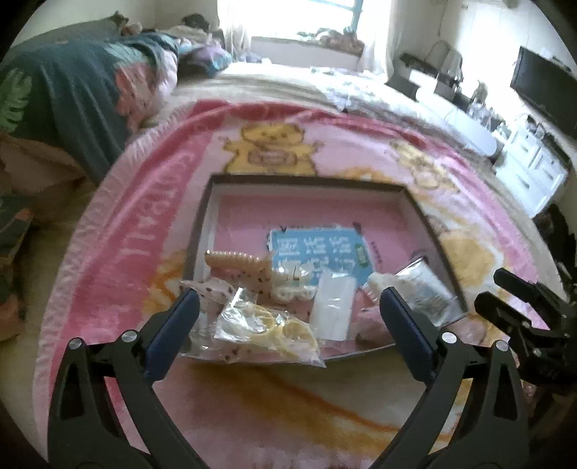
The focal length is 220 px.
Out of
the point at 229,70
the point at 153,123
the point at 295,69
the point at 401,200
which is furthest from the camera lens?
the point at 295,69

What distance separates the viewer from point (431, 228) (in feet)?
0.87

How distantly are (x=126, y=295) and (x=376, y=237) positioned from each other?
1.043ft

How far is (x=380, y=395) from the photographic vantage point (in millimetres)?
154

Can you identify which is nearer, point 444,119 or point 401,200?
point 401,200

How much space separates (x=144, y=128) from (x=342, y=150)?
1.596 ft

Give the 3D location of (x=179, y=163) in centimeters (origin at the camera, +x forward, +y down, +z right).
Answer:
(33.9, -11.4, -18.6)

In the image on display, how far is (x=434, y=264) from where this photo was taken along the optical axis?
251mm

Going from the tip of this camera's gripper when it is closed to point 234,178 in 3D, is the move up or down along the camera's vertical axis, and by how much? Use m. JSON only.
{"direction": "up", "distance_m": 0.103}

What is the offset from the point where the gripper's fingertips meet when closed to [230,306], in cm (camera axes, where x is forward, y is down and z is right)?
(2.9, 2.4, -4.3)

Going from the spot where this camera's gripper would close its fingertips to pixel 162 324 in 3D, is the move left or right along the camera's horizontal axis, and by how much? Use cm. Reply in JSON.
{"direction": "left", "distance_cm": 5.0}

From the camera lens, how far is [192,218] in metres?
0.27

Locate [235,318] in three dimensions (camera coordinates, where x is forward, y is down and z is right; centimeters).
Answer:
(15.0, 6.5, -3.8)

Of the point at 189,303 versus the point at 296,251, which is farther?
the point at 296,251

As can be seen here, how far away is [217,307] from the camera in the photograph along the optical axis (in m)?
0.17

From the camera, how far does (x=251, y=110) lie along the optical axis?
479 mm

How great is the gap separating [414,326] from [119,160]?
0.42m

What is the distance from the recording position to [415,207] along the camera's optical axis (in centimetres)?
29.7

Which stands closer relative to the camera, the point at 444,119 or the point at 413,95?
the point at 444,119

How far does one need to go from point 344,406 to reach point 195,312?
15.8 centimetres

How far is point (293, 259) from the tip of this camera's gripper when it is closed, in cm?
11.5

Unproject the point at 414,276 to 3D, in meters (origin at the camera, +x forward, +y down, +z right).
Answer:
(0.219, 0.053, 0.143)

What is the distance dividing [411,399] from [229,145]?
47.6 centimetres

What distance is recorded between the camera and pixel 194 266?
0.661ft

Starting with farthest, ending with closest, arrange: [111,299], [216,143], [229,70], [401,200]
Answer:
[229,70]
[216,143]
[401,200]
[111,299]

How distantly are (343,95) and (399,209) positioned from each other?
2.158 feet

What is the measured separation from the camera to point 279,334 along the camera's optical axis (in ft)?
0.49
